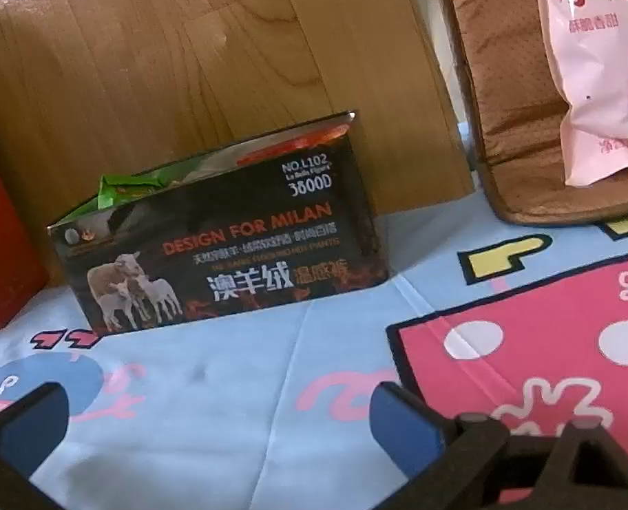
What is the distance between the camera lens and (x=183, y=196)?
274 mm

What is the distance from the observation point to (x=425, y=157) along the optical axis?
1.308 feet

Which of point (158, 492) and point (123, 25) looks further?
point (123, 25)

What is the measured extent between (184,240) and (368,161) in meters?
0.184

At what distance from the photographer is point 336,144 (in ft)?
0.841

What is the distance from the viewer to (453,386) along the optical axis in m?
0.187

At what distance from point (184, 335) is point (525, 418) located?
19.6 centimetres

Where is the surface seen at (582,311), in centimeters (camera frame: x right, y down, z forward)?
(11.8, 2.3, 20.0)

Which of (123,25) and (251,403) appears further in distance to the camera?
(123,25)

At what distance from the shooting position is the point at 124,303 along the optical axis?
0.307 metres

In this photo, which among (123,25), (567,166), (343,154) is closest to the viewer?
(343,154)

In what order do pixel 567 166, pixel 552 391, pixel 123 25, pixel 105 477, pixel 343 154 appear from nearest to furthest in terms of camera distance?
pixel 552 391 < pixel 105 477 < pixel 343 154 < pixel 567 166 < pixel 123 25

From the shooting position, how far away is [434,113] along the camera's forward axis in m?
0.392

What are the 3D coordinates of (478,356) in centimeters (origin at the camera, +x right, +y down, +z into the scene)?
(6.8, 4.0, 19.9)

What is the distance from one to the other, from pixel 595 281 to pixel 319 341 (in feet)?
0.451

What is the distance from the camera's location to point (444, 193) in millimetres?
399

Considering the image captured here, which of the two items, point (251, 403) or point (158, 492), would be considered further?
point (251, 403)

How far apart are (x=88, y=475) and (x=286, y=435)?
0.089m

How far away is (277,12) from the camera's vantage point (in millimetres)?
361

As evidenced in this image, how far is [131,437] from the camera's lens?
0.211 metres

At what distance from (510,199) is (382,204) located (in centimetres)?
11.6

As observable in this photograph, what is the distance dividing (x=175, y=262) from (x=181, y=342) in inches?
1.85

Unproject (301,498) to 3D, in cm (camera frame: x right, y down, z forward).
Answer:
(-0.2, 8.1, 15.7)
